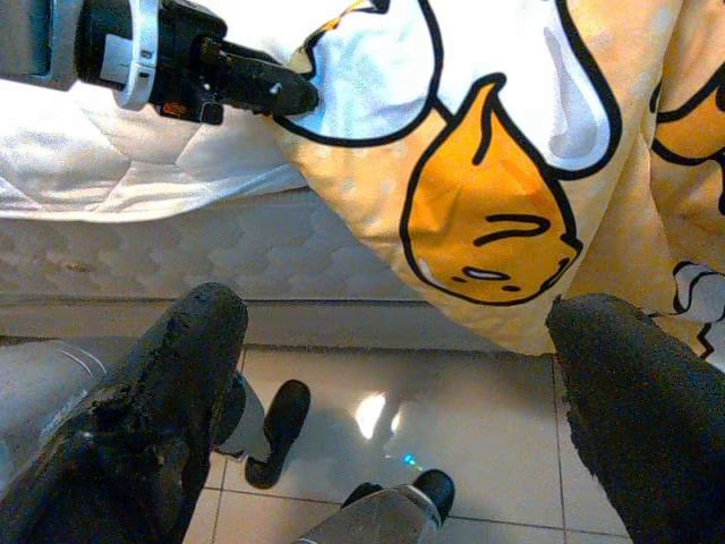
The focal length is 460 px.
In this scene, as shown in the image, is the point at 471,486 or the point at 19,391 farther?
the point at 471,486

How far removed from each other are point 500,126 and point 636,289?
0.194m

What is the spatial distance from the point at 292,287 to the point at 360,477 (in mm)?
367

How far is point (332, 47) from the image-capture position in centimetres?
28.7

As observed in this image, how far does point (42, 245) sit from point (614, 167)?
0.578 metres

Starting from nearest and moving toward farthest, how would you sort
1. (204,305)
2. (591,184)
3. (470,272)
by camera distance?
(204,305)
(591,184)
(470,272)

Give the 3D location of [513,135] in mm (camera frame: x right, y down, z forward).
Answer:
(86, -74, 256)

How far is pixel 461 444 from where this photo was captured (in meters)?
0.705

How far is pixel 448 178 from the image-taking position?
28.1 centimetres

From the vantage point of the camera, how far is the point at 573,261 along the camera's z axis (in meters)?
0.301

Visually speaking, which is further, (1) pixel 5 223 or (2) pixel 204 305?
(1) pixel 5 223

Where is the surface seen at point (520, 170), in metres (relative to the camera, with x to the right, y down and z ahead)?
(0.091, -0.054, 0.260)

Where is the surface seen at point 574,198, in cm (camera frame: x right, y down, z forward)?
(12.2, -3.8, 25.8)

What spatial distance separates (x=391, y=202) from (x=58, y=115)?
284mm

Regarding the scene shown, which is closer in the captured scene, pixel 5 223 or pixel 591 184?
pixel 591 184

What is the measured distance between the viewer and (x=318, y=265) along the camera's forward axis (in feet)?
1.567

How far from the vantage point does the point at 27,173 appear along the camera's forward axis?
1.316ft

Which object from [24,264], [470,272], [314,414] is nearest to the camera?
[470,272]

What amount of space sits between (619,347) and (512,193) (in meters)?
0.203

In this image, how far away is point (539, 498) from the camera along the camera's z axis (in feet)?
2.156

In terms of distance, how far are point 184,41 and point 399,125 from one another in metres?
0.128

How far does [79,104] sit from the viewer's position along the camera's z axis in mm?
360

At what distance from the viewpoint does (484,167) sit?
0.877 ft
